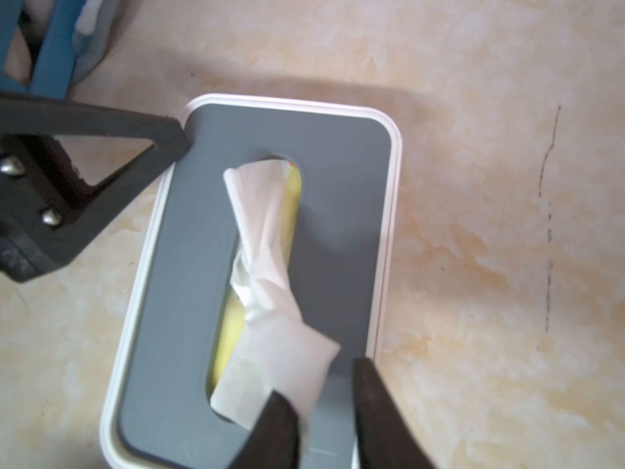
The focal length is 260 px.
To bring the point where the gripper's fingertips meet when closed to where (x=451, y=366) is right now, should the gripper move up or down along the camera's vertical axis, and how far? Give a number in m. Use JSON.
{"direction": "down", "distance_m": 0.027}

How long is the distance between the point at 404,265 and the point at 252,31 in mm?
219

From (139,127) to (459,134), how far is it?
0.198 m

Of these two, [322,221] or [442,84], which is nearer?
[322,221]

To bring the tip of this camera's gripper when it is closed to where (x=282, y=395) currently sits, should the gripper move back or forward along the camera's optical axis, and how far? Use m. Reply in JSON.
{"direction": "back", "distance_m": 0.020}

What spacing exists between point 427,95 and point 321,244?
14.8 centimetres

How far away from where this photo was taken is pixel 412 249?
0.177 m

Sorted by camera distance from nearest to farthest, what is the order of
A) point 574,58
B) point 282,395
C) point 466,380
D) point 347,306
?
point 282,395, point 347,306, point 466,380, point 574,58

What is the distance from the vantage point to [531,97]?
0.181 meters

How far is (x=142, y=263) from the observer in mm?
135

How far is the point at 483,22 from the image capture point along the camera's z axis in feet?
0.640

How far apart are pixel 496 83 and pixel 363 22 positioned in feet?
0.369

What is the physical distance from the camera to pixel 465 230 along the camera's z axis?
173mm

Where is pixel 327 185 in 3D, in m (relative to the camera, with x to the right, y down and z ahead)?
(0.008, -0.023, 0.128)

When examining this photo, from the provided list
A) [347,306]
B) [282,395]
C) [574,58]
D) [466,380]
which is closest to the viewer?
[282,395]

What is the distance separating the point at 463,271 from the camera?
0.556ft

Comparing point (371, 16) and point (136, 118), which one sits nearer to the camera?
point (136, 118)

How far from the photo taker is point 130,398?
0.124 meters

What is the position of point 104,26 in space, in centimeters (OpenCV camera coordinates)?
(-17.7, -16.5, 23.0)

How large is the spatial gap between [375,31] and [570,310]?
0.231m

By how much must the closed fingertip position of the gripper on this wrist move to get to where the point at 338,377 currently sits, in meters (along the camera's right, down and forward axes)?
(0.006, 0.007, 0.016)

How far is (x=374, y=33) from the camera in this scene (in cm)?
20.8

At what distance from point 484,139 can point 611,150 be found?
8.1 cm

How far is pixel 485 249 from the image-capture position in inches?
6.67

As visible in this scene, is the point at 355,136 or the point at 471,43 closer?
the point at 355,136

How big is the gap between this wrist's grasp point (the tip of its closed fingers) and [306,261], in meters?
0.047

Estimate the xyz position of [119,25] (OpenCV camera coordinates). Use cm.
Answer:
(-17.5, -17.7, 24.6)
